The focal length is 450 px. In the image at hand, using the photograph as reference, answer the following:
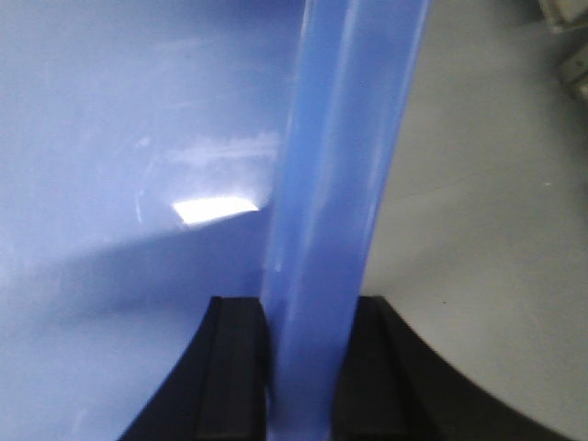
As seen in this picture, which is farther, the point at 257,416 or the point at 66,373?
the point at 66,373

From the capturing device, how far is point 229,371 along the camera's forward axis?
0.08 meters

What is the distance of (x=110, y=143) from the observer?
161 millimetres

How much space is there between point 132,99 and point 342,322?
113 mm

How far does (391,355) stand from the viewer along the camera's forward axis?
0.286ft

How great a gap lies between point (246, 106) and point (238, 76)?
0.01 metres

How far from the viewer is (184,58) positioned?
16.3cm

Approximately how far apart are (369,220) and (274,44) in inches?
3.72

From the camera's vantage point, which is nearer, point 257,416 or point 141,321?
point 257,416

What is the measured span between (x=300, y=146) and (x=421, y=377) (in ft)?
0.24

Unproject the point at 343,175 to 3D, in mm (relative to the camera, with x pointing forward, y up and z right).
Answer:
(95, 6, 10)

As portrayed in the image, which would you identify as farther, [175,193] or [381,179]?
[175,193]

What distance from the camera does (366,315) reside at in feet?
0.33

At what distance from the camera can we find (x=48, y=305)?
161 mm

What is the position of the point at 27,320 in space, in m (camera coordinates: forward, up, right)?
(0.160, -0.040, -0.093)

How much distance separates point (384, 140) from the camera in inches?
3.65

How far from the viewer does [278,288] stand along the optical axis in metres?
0.11
